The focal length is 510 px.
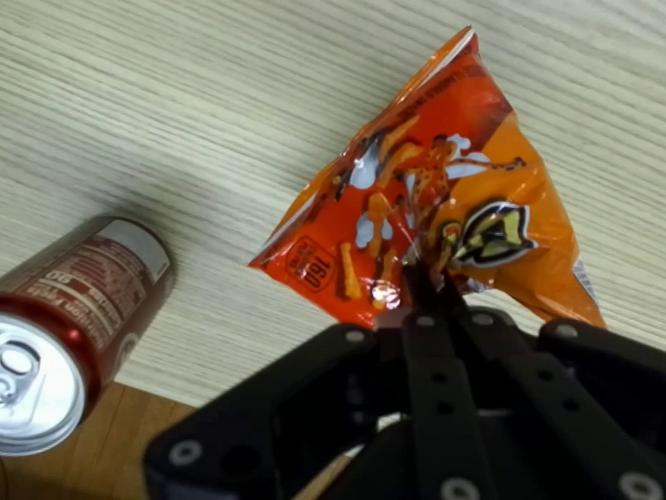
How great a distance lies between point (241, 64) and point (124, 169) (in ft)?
0.250

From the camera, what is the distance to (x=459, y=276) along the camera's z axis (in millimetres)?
149

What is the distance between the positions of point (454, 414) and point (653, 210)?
0.227 m

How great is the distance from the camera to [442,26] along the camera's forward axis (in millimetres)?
223

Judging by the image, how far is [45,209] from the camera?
0.251m

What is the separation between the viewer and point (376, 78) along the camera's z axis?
0.758 feet

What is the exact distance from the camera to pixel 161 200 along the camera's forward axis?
25.0 centimetres

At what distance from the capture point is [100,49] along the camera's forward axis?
0.739ft

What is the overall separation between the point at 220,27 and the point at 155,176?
0.250 ft

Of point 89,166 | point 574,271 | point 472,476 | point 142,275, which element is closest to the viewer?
point 472,476

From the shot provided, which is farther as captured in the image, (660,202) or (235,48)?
(660,202)

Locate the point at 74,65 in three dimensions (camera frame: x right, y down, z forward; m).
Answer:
(-0.117, -0.083, 0.228)

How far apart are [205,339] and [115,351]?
94mm

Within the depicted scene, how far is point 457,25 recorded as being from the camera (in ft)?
0.732

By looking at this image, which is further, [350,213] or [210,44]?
[210,44]

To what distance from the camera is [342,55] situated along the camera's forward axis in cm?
22.7

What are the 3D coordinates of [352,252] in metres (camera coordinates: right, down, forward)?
(0.006, 0.001, 0.159)

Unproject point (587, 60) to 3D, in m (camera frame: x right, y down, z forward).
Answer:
(0.116, -0.086, 0.229)

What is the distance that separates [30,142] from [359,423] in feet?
0.694

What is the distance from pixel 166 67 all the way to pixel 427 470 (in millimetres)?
213

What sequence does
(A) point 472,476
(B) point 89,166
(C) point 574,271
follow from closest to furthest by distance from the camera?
(A) point 472,476, (C) point 574,271, (B) point 89,166

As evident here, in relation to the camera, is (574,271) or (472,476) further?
(574,271)

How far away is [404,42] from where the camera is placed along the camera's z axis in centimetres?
22.6
